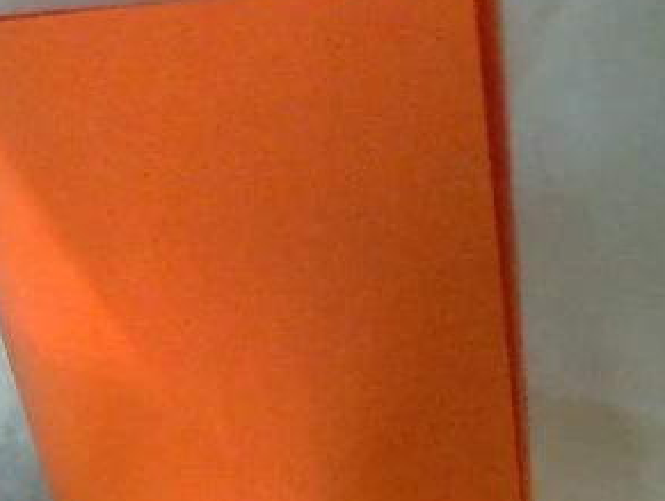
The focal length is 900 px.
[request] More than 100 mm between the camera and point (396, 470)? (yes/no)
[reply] no
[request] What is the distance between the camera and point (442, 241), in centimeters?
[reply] 6.6 cm
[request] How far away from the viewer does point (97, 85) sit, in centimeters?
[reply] 9.2 cm
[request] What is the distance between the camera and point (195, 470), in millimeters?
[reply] 107 mm
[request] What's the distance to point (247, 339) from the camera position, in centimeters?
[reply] 8.9 cm
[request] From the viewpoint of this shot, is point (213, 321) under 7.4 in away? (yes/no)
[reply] yes
